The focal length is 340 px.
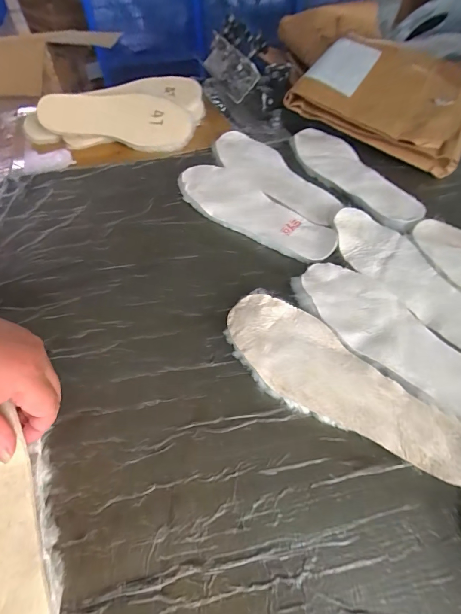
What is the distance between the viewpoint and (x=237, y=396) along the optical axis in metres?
0.322

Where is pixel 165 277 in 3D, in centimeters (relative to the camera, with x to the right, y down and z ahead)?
(-8.0, -3.7, 41.6)

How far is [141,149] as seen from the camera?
0.595 m

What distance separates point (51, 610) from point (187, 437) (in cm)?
13.8

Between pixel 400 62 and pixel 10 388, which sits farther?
pixel 400 62

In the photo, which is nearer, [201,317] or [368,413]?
[368,413]

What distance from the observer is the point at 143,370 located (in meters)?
0.338

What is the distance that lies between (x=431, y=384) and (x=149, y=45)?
8.435ft

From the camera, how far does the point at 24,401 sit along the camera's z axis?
0.239 metres

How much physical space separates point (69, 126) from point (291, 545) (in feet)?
2.257

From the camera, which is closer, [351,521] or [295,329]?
[351,521]

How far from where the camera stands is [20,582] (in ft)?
0.715

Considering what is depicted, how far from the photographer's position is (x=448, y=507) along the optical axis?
0.879 ft

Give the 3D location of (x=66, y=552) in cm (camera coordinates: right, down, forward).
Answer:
(-12.0, 18.0, 24.6)

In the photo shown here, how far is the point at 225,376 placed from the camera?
33.5cm

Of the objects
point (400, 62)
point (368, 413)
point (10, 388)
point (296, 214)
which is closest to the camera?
point (10, 388)

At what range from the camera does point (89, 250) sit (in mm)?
440

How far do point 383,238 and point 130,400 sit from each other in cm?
36.0

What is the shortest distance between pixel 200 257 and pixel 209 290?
0.058 m

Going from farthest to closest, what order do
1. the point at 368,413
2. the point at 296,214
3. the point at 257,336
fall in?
the point at 296,214
the point at 257,336
the point at 368,413

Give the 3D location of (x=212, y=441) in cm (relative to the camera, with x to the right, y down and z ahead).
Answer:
(-1.6, 11.9, 29.8)

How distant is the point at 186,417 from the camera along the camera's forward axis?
1.018ft

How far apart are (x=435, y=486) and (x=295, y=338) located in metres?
0.170
